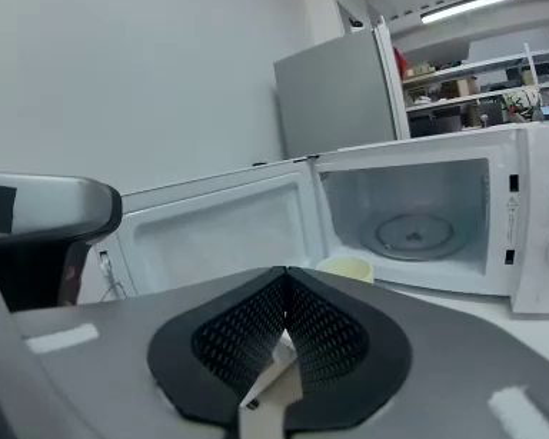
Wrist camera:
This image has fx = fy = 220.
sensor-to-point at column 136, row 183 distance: 62.5 centimeters
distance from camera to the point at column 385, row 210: 56.5 centimeters
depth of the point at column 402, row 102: 60.8 centimeters
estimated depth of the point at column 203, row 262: 28.6 centimeters
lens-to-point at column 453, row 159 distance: 20.5 centimeters
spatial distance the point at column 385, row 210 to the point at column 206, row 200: 49.5 centimeters
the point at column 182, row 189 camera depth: 24.6 centimeters
